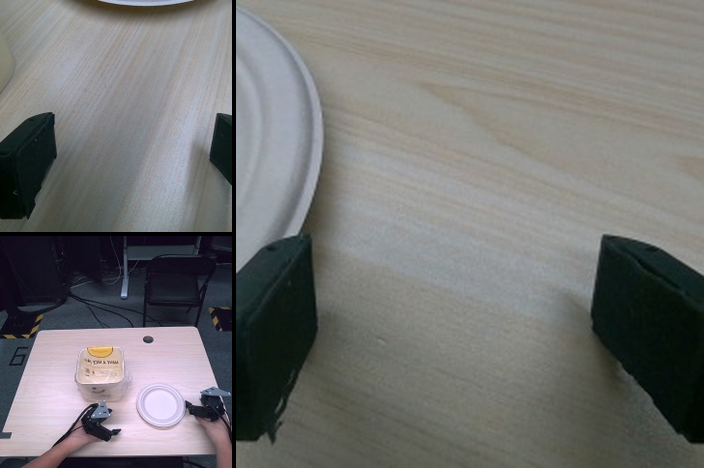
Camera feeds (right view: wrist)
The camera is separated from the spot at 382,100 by 0.140 metres.
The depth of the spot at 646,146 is 0.139 metres.
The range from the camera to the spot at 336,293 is 0.104 metres.
